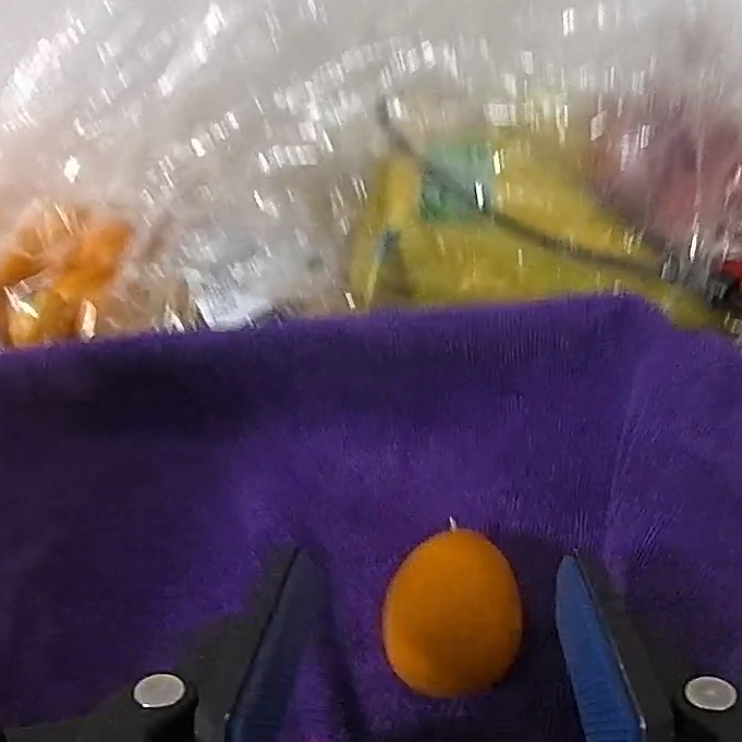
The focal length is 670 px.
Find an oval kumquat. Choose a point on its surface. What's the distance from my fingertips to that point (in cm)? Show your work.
Where the fingertips would meet: at (439, 579), depth ≈ 12.9 cm
Oval kumquat: at (452, 613), depth ≈ 14.0 cm
Forward = object depth − fingertip depth = 14.0 − 12.9 = 1.1 cm
Right of the fingertips ≈ 0.3 cm
Down from the fingertips ≈ 1.1 cm
Straight-line distance = √(forward² + right² + down²) = √(1.1² + 0.3² + 1.1²) = 1.6 cm
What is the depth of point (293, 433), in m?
0.212
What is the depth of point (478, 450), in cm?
19.7
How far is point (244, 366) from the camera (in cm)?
20.9
